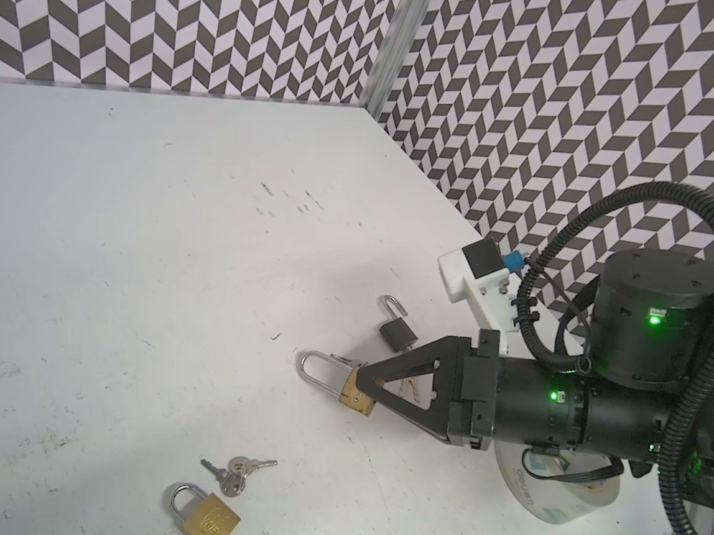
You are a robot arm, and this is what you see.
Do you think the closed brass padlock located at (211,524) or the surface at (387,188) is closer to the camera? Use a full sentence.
Of the closed brass padlock located at (211,524) and the surface at (387,188), the lower depth value goes to the closed brass padlock located at (211,524).
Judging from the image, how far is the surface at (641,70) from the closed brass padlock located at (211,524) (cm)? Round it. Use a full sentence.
The actual distance between the surface at (641,70) and the closed brass padlock located at (211,524) is close to 65 cm.
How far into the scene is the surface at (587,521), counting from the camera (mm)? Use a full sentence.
The z-distance from the camera to the surface at (587,521) is 363 mm.
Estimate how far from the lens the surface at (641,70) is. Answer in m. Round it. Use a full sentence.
In this image, the depth of the surface at (641,70) is roughly 0.55 m.
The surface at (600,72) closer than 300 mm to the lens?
Nope.
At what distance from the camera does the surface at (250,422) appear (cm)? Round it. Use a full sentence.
Seen from the camera, the surface at (250,422) lies at a depth of 29 cm.
